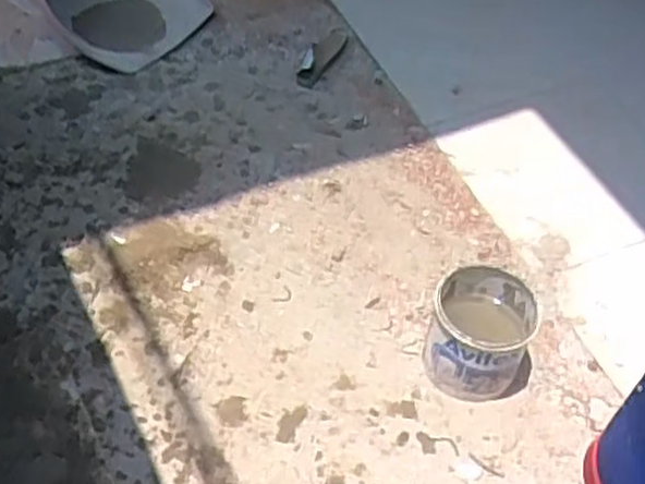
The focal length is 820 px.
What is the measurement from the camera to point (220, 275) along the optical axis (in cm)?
163.2

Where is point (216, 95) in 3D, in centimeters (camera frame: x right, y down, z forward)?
(-26.2, -36.2, 201.9)

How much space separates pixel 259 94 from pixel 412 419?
3.056ft

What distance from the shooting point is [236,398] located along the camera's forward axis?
146.5 centimetres

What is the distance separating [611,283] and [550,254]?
141 millimetres

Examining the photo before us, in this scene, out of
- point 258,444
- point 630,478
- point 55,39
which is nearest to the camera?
point 630,478

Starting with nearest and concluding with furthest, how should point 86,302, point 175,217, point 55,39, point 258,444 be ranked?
1. point 258,444
2. point 86,302
3. point 175,217
4. point 55,39

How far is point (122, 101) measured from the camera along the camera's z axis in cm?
194.9

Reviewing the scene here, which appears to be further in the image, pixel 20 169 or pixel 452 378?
pixel 20 169

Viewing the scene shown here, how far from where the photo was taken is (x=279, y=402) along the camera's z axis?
4.815ft

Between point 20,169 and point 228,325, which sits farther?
point 20,169

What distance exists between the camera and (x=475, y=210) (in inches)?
72.38

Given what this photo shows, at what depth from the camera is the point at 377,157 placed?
6.319ft

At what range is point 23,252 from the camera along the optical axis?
162.2 centimetres

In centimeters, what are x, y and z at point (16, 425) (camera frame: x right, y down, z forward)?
(-51.1, 30.7, 135.9)

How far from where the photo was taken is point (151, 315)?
1573 mm

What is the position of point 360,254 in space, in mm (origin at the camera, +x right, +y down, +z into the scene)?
(78, 26, 1718)

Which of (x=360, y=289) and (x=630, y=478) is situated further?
(x=360, y=289)

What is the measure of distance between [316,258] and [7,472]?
0.721 metres

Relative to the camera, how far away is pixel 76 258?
1.609 m

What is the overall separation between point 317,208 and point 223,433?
58.7cm

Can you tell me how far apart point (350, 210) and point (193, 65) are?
0.623 m

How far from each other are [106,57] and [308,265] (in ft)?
2.841
